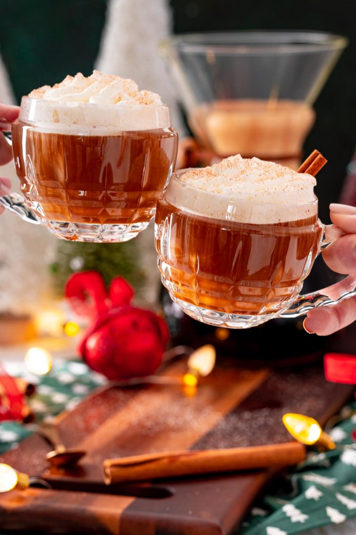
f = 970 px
1. Width of the red object at (x=117, y=328) please.
Options: 3.3 cm | 6.2 cm | 1.7 cm | 0.9 cm
6.2 cm
2. Width of the string light bulb at (x=307, y=431) please.
1.9 cm
3. Width of the cinnamon stick on board at (x=201, y=462) please.
1.4 cm
